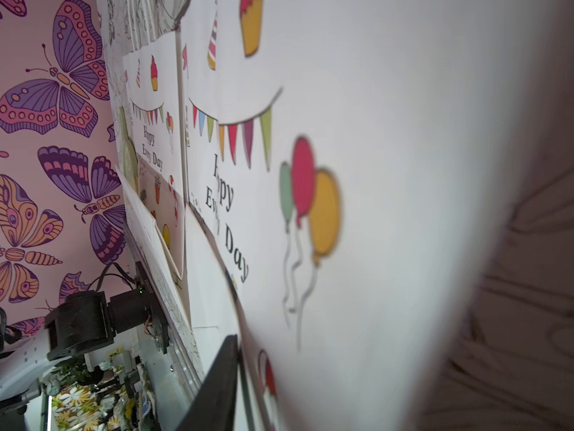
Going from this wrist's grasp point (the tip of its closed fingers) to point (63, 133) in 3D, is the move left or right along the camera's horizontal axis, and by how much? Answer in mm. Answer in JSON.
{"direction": "left", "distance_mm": 511}

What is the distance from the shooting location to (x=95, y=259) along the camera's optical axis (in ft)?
2.089

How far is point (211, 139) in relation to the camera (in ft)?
0.420

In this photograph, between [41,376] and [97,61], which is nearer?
[41,376]

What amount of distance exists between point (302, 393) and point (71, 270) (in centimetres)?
80.6

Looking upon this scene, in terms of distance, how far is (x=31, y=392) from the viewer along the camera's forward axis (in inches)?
15.29

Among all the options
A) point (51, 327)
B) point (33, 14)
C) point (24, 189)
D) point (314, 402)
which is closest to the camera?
point (314, 402)

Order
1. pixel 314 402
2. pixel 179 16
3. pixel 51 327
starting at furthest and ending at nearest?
1. pixel 51 327
2. pixel 179 16
3. pixel 314 402

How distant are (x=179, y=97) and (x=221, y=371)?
16.4cm

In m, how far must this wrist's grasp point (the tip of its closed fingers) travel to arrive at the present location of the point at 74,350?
0.435

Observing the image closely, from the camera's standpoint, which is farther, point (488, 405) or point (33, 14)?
point (33, 14)

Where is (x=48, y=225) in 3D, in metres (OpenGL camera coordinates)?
(-0.592, -0.023, -0.542)

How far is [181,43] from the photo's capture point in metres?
0.148

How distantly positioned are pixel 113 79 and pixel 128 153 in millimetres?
144

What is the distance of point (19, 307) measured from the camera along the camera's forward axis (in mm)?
553

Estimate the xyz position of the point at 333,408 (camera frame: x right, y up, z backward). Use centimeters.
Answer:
(1.9, -7.8, -10.9)

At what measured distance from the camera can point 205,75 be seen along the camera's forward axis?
12.4cm

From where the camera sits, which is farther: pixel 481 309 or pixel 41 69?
pixel 41 69

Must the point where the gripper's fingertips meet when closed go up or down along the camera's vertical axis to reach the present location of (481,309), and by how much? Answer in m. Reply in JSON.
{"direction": "up", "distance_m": 0.027}

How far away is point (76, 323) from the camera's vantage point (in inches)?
13.82

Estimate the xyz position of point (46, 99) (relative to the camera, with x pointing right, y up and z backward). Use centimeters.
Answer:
(-52.7, 23.7, -47.3)

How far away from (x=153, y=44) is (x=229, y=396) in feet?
0.809

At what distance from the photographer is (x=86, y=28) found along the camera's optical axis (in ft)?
1.586

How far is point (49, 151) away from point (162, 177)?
49.4cm

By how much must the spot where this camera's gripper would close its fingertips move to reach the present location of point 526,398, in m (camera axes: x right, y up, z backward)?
(0.066, 0.008, 0.030)

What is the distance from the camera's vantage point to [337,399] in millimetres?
106

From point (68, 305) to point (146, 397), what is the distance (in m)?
0.498
